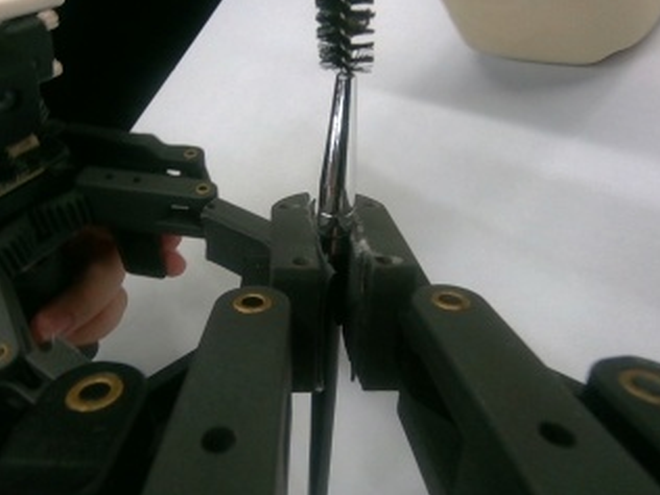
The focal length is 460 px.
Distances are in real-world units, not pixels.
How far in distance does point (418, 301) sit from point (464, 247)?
0.12 metres

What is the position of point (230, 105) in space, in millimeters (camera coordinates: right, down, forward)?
(-81, -116, 365)

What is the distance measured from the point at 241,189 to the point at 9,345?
0.690ft

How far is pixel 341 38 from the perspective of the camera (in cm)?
9.0

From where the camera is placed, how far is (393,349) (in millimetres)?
84

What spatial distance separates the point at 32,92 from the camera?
147mm

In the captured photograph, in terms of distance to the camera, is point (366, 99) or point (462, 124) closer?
point (462, 124)

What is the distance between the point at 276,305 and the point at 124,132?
129 millimetres

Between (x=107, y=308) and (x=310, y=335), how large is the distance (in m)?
0.14

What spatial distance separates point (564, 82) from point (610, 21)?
3.2 centimetres

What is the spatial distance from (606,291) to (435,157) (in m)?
0.10

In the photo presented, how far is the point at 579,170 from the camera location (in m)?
0.18

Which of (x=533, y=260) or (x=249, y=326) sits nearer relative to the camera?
(x=249, y=326)

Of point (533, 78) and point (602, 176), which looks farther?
point (533, 78)

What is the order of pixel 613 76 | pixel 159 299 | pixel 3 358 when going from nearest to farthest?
pixel 3 358
pixel 613 76
pixel 159 299

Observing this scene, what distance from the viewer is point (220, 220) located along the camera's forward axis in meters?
0.14

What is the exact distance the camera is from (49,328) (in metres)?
0.16

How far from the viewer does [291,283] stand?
0.08 m

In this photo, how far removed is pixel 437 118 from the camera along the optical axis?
0.759 ft

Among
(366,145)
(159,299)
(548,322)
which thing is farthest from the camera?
(159,299)

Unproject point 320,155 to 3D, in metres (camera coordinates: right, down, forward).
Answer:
(-0.006, -0.055, 0.271)

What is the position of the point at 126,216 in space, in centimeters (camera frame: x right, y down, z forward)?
(-7.2, -1.1, 15.4)

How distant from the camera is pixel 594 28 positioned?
0.561 ft
